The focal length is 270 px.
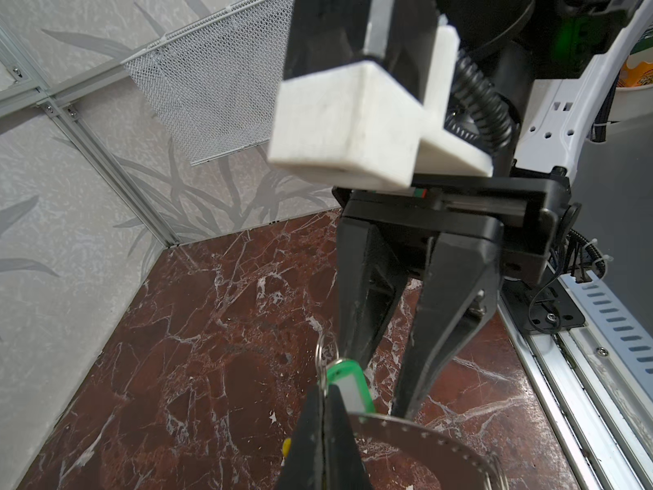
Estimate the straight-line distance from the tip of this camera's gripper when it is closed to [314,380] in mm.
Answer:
311

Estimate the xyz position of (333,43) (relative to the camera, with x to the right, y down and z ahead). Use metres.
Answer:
(0.001, -0.042, 0.061)

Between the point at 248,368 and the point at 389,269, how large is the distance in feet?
1.157

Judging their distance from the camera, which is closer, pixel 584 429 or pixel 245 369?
pixel 584 429

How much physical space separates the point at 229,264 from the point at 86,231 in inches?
12.53

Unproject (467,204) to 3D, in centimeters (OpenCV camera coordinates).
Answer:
(6.0, -1.6, 11.7)

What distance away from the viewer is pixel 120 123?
0.603 metres

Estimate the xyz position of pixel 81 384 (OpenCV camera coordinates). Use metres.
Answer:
(-0.444, 0.236, 0.497)

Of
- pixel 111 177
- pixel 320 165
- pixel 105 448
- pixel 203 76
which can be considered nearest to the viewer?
pixel 320 165

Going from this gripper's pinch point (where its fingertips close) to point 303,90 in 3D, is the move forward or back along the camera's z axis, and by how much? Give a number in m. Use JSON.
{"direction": "back", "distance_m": 0.028}

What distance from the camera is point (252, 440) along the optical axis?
349mm

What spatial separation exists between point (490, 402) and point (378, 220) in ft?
0.959

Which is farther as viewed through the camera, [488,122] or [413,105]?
[488,122]

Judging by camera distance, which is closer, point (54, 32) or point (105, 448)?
point (105, 448)

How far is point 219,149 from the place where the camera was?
547 millimetres

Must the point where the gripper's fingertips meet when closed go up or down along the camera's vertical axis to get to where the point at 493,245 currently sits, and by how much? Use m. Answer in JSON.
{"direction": "up", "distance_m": 0.050}

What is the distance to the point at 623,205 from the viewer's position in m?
0.421

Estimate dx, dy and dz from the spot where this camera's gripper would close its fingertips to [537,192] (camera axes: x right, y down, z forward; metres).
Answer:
(0.079, -0.069, 0.007)

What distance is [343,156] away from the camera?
59mm

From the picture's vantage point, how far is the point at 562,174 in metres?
0.283

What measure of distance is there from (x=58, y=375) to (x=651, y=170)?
1.076 metres

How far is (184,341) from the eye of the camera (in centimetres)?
49.5

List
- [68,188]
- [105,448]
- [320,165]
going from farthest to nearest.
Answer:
[68,188] → [105,448] → [320,165]

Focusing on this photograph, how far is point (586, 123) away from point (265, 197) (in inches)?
23.92

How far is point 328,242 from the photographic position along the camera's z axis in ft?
1.849

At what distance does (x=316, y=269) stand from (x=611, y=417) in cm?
40.6

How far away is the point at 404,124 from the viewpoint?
0.067 meters
